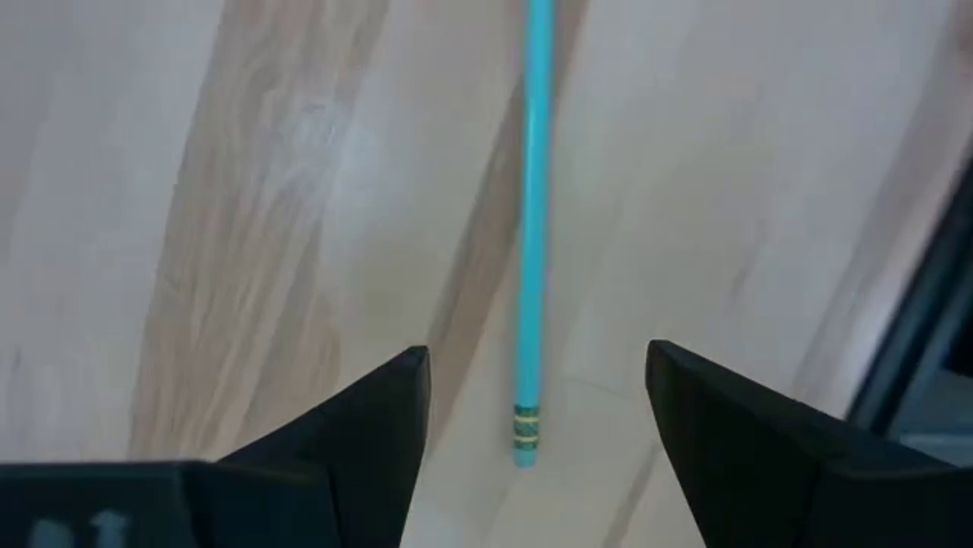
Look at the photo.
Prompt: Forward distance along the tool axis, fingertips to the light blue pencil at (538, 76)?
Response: Roughly 2.4 inches

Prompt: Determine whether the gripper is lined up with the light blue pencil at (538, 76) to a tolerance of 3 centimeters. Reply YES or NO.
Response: NO

